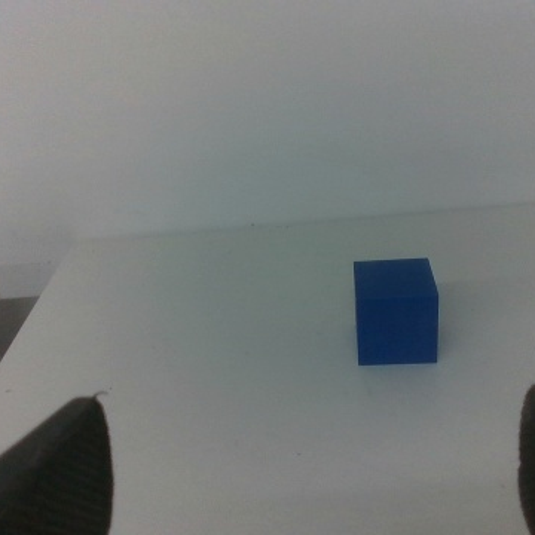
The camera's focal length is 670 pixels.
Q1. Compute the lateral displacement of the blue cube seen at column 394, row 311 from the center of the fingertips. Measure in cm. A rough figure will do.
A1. 6 cm right.

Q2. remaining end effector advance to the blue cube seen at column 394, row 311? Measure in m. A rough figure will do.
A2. 0.27 m.

